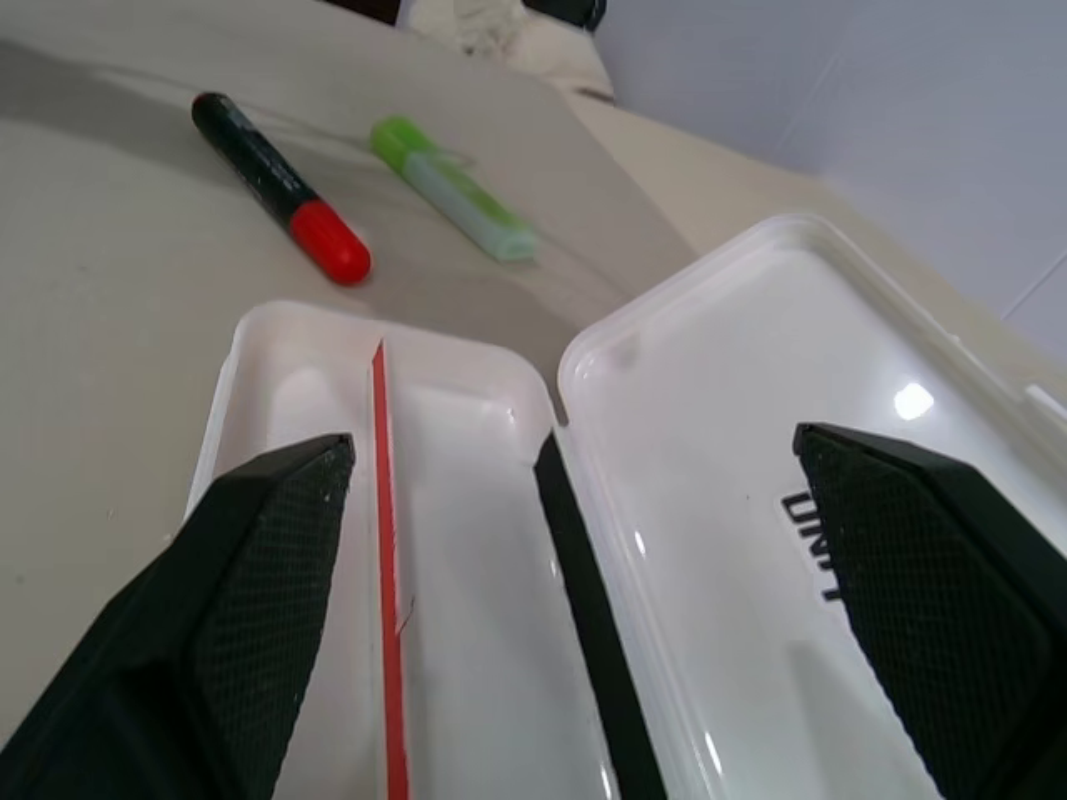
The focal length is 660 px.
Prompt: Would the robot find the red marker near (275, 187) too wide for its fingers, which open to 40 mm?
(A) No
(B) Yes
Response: (A) No

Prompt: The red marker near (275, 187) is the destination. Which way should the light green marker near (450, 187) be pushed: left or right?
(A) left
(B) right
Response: (A) left

